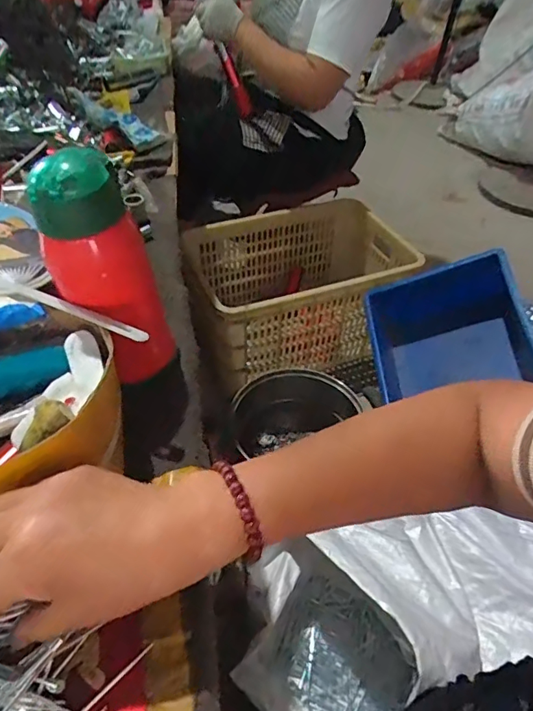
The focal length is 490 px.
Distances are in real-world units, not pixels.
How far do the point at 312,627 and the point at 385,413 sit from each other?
2.250 feet

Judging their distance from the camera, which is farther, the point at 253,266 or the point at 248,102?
the point at 253,266

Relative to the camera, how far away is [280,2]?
137.8 cm

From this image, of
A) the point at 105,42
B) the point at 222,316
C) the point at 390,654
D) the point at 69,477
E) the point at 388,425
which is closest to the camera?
the point at 69,477

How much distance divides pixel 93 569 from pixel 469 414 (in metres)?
0.245

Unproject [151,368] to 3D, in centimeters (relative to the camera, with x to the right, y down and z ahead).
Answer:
(-10.8, 1.2, 45.4)

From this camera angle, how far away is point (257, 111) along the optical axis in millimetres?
1390

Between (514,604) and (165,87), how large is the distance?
132.4cm

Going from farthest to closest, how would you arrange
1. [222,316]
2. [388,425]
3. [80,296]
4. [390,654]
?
[222,316] > [390,654] > [80,296] > [388,425]

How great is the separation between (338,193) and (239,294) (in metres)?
0.566

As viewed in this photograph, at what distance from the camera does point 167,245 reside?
2.124 ft

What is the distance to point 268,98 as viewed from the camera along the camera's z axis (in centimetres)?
137.5

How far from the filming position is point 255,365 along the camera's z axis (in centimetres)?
129.0

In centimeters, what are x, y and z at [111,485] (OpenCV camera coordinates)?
(-9.1, 7.7, 28.6)

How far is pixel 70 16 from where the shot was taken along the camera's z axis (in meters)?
1.337

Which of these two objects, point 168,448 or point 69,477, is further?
point 168,448

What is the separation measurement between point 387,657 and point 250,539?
2.402 ft

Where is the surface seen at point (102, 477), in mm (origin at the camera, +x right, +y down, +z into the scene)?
(-98, 73, 291)

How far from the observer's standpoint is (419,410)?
1.074 ft

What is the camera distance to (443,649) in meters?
0.596

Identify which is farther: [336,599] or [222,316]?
[222,316]

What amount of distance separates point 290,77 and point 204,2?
0.951 feet

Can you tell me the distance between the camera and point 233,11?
49.38 inches
